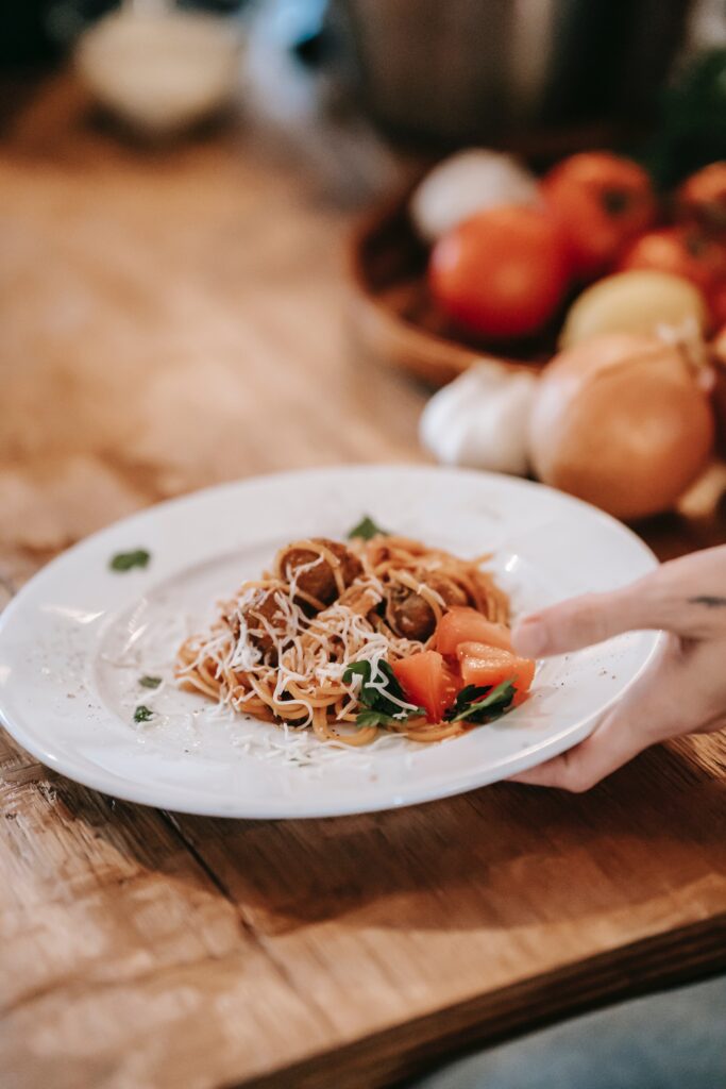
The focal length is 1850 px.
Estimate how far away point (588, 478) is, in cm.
87.3
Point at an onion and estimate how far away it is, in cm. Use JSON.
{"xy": [623, 422], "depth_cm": 85.9}
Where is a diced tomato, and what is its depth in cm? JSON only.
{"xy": [494, 667], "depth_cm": 72.2}
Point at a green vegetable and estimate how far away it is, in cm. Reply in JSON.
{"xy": [380, 696], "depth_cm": 72.4}
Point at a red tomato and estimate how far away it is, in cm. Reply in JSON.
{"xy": [501, 271], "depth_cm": 104.3}
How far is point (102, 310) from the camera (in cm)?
121.5
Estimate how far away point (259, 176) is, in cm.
145.1
